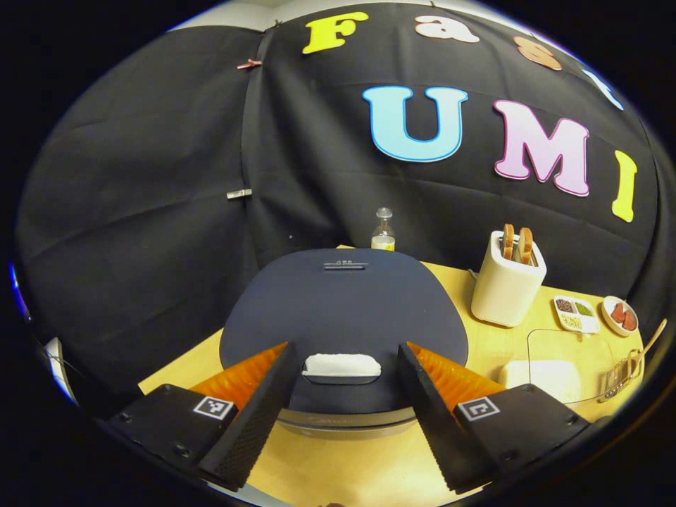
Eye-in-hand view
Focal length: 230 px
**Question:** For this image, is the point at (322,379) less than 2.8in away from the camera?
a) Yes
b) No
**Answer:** b)

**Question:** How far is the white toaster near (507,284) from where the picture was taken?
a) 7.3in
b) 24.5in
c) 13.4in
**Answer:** c)

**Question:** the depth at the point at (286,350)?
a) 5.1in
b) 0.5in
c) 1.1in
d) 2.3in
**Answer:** a)

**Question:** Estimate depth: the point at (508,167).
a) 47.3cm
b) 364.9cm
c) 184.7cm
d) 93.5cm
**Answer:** a)

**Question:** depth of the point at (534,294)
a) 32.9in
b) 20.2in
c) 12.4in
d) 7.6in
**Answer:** c)

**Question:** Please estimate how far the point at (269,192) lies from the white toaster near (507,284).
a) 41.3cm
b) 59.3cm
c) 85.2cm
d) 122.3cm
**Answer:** c)

